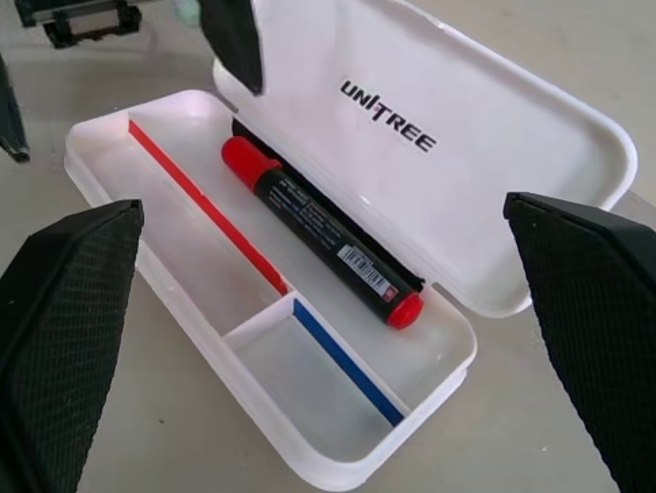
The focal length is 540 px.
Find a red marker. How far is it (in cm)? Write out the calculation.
Position in the image: (362, 270)
Endpoints: (307, 245), (332, 218)
Size in the image = sqrt((332 - 307)^2 + (245 - 218)^2) = 37 px
Real size ≈ 1.6 cm
Distance = focal length * real size / size in the image = 540 * 1.6 / 37 = 23.4 cm
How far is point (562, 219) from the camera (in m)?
0.083
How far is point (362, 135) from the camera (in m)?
0.236
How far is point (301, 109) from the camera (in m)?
0.256
